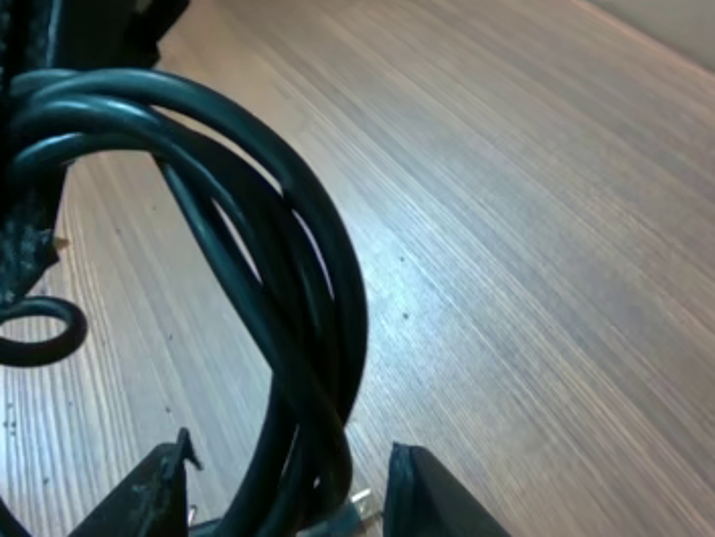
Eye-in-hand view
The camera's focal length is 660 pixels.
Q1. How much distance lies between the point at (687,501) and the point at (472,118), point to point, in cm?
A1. About 31.6 cm.

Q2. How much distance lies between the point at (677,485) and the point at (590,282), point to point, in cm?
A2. About 12.9 cm.

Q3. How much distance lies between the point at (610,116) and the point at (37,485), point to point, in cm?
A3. About 49.0 cm.

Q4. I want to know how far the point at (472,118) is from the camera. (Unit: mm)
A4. Somewhere near 545 mm.

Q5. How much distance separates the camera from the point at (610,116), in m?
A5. It's about 0.516 m away.

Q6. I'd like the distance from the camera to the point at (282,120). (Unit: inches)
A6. It's 23.3 in away.

